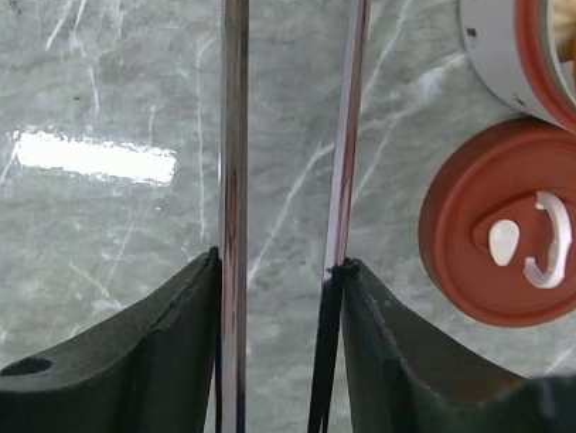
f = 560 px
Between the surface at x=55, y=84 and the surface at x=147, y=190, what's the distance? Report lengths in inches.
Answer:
2.5 in.
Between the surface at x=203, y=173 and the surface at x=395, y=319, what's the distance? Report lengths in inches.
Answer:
7.4 in.
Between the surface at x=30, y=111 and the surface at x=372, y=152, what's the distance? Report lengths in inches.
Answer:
6.4 in.
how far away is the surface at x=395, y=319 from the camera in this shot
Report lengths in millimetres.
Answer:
99 mm.
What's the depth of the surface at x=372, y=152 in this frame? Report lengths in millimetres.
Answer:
279 mm.
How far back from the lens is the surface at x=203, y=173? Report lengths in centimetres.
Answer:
27.3 cm.
